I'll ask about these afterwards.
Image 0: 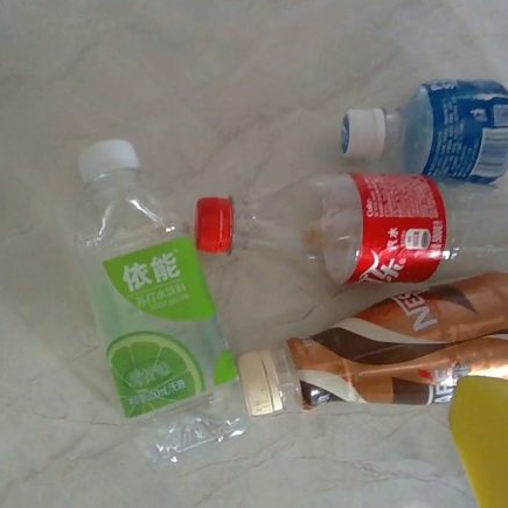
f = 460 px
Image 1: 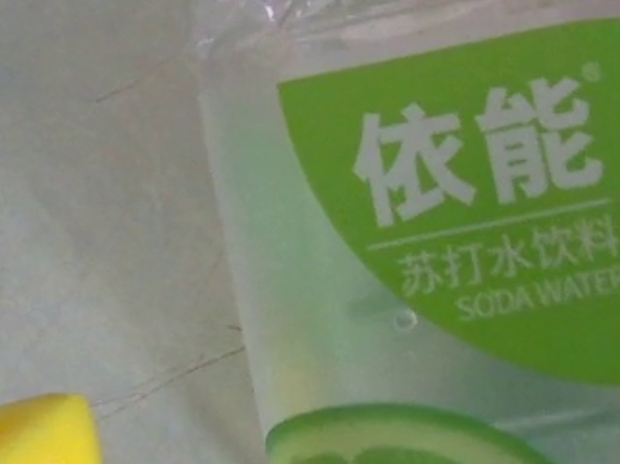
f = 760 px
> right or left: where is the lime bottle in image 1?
right
